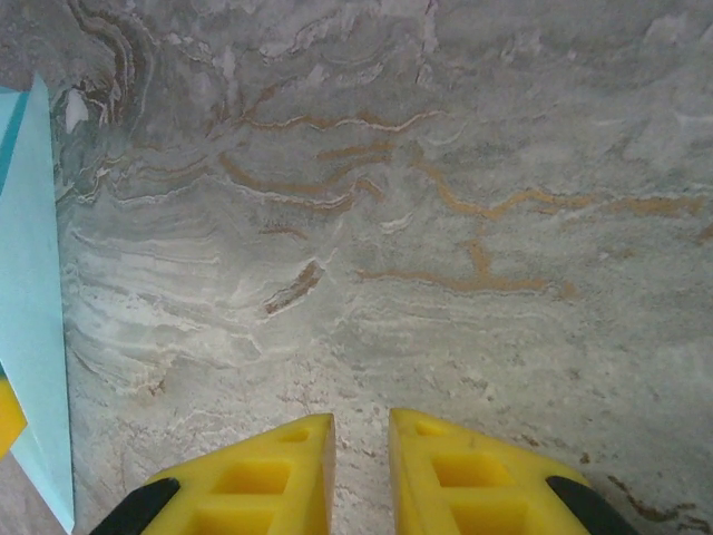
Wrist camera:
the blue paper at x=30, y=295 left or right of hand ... Left.
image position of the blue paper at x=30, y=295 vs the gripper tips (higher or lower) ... Higher.
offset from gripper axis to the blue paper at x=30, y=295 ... 148 mm left / 22 mm down.
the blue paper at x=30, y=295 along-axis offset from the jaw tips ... 101 mm.
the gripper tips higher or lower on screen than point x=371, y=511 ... Higher.
